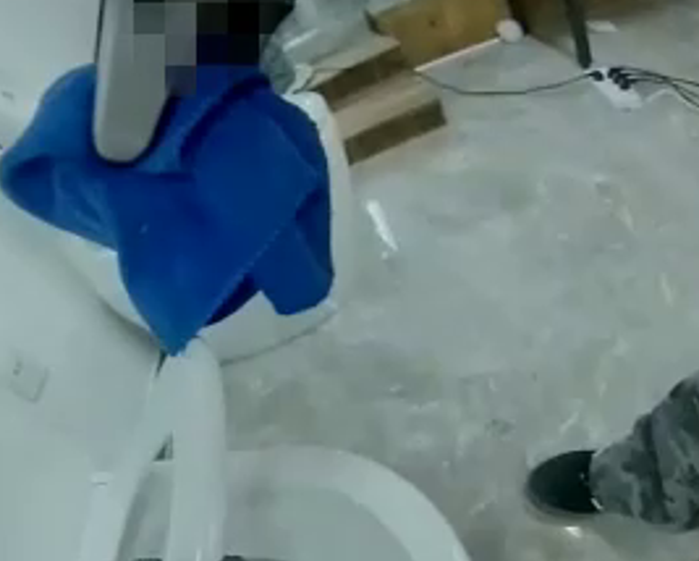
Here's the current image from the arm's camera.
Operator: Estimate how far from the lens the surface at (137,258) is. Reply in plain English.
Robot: About 16.1 cm.
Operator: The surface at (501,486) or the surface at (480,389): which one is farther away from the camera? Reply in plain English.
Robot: It would be the surface at (480,389).
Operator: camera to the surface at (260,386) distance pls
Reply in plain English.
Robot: I'd say 93.9 cm.
